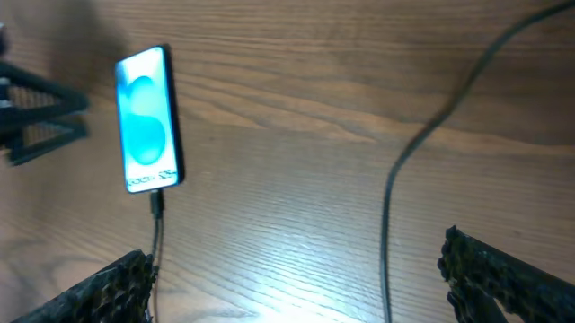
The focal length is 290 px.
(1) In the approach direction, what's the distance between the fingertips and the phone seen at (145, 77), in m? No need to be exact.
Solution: 0.25 meters
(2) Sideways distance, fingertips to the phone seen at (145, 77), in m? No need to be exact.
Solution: left 0.15 meters
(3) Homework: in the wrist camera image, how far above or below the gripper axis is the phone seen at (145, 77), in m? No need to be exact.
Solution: up 0.02 meters
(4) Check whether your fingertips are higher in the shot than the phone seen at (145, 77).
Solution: no
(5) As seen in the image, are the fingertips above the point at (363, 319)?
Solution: yes
